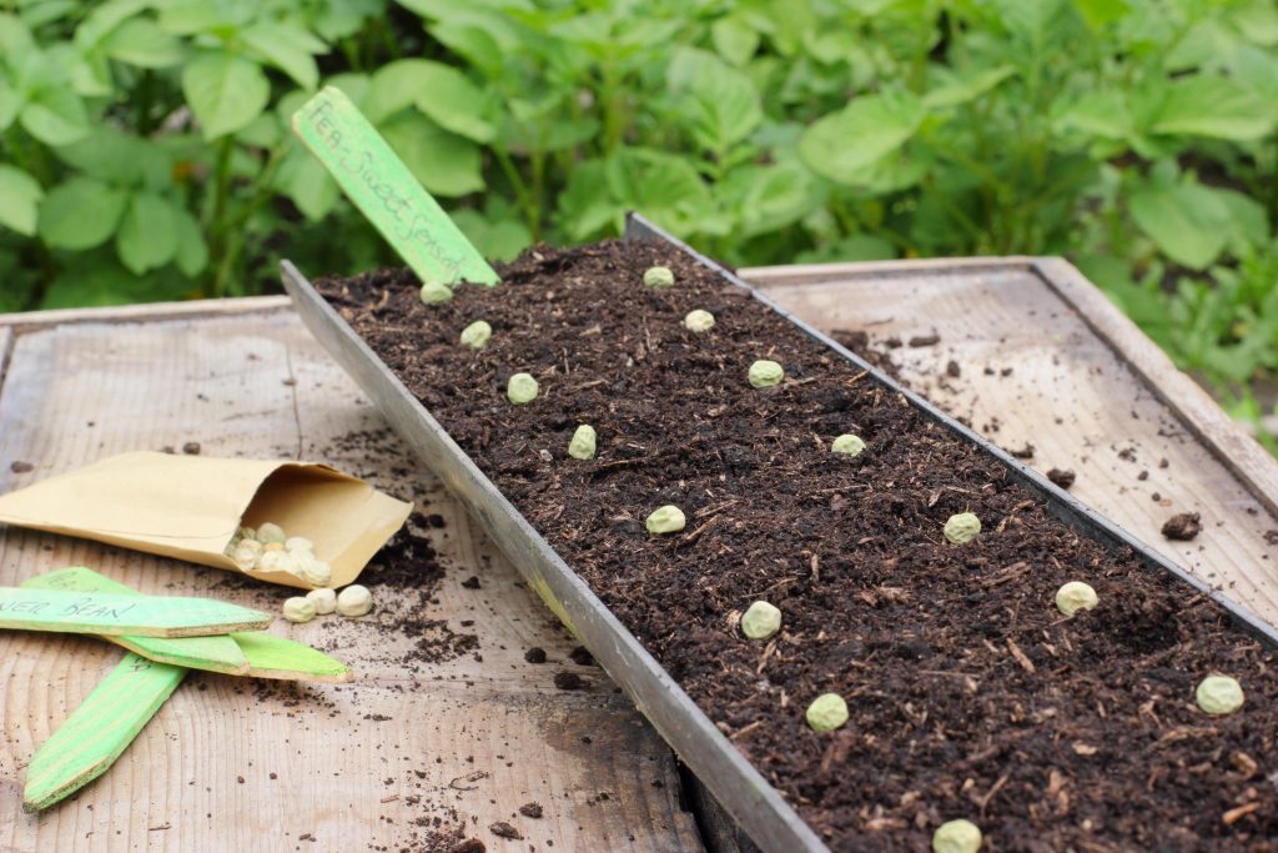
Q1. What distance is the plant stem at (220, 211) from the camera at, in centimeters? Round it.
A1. 102

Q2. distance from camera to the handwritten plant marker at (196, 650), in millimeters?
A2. 651

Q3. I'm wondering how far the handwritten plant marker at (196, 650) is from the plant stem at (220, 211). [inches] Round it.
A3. 16

